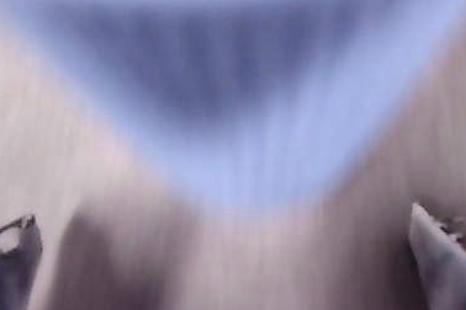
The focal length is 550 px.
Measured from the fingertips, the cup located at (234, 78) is 4.5 centimeters away.
